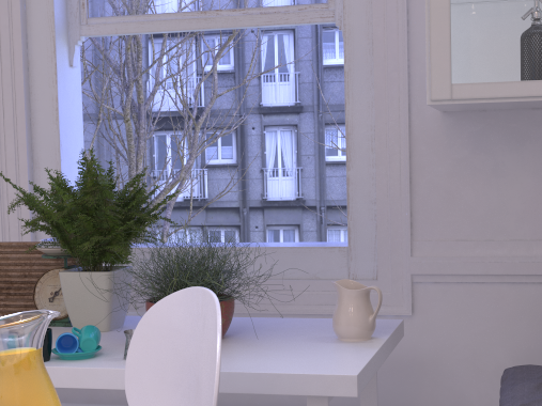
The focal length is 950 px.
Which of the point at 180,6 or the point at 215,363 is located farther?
the point at 180,6

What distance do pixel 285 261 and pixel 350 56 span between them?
2.32ft

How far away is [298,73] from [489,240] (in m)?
3.75

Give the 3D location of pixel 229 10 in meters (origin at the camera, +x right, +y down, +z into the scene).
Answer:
(-0.14, -0.66, 3.29)

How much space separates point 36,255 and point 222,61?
151 inches

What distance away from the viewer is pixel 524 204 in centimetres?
292

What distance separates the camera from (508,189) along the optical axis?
2.93m

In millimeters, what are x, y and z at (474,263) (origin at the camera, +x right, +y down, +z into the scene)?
(638, 189, 2942)

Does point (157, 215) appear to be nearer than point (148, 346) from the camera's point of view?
No

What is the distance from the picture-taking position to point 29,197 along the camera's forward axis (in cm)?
263

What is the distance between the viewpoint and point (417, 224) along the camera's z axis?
118 inches

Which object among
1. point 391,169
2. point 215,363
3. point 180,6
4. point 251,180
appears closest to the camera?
point 215,363

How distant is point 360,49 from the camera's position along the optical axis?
307cm

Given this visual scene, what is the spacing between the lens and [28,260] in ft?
9.97

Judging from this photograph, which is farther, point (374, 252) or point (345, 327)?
point (374, 252)

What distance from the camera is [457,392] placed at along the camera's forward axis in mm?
2996

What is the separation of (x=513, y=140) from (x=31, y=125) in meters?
1.67

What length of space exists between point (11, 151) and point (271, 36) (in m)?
3.44

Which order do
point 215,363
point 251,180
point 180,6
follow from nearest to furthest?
point 215,363 → point 180,6 → point 251,180

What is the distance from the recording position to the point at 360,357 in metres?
2.23

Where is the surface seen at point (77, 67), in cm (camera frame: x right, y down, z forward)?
(-70, -49, 351)

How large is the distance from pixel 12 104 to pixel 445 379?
1759mm

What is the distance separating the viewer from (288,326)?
2698mm
